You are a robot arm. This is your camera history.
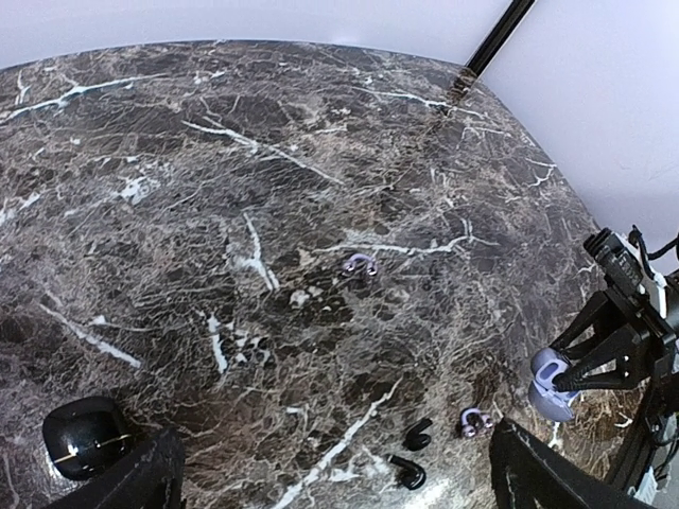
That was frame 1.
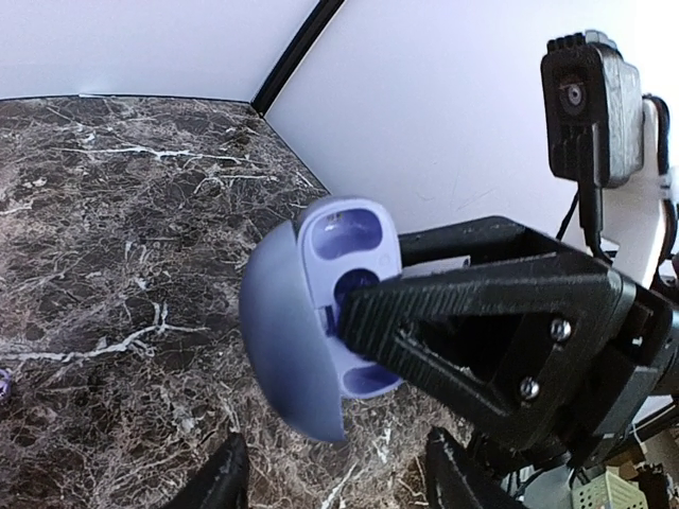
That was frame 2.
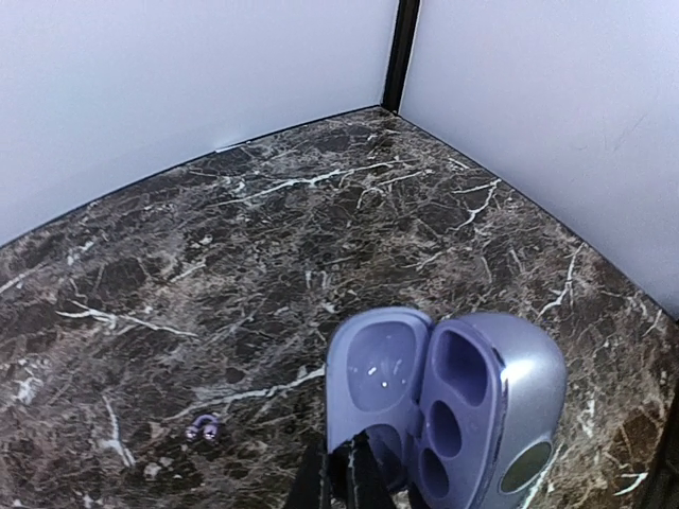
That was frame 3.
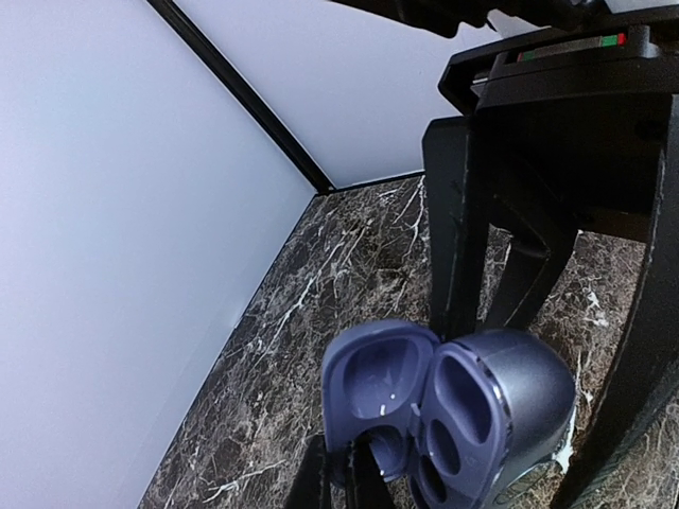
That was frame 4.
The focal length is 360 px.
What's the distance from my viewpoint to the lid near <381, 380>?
The camera is 0.086 m from the lid near <381, 380>.
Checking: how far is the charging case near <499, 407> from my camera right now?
0.058 m from the camera.
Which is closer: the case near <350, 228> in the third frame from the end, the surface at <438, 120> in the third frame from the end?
The nearer one is the case near <350, 228> in the third frame from the end.
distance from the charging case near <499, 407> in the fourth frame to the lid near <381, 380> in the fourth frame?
Roughly 0.034 m in a straight line.
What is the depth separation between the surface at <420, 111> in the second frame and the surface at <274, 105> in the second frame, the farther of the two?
The surface at <274, 105> in the second frame sits 0.171 m further back.
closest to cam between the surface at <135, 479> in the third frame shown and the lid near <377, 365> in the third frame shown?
The lid near <377, 365> in the third frame shown is closest.
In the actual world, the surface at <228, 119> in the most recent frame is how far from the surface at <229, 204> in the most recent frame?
I get 0.188 m.
